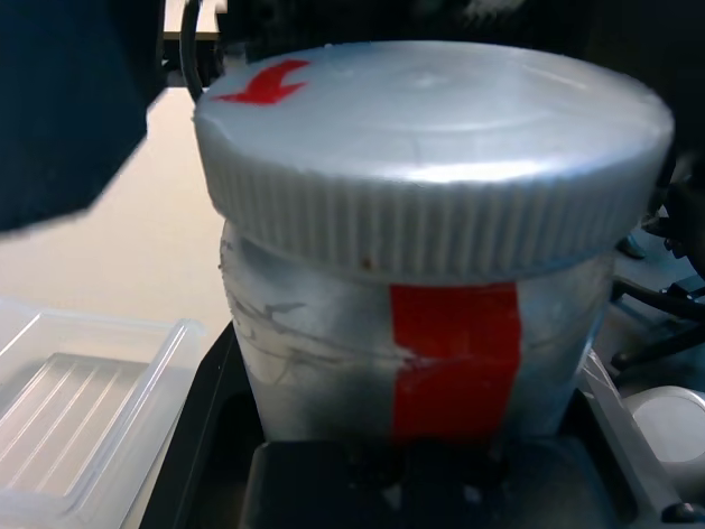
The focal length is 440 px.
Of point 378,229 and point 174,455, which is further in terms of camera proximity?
point 174,455

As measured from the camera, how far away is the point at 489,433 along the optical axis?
0.07 metres

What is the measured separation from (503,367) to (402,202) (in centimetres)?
2.8

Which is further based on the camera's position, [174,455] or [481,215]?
[174,455]

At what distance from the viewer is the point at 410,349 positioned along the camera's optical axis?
58mm

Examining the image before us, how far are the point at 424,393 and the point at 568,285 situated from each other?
2.5cm

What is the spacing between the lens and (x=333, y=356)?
6.1 centimetres

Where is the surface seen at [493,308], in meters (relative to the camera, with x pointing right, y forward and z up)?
(0.018, 0.057, -0.006)

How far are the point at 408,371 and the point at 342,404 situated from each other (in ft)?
0.04

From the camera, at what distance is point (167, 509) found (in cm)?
6.8

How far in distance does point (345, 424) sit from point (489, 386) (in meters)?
0.02

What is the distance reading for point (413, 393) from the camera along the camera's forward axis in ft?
0.20

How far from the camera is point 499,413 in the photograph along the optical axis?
0.06 metres

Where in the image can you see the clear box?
[79, 421]

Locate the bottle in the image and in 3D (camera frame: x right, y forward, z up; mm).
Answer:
[432,277], at (10, 54, -2)

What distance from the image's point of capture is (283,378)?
0.07m

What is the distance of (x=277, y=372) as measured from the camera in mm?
69

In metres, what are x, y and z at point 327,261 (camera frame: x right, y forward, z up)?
(-0.003, 0.055, 0.000)
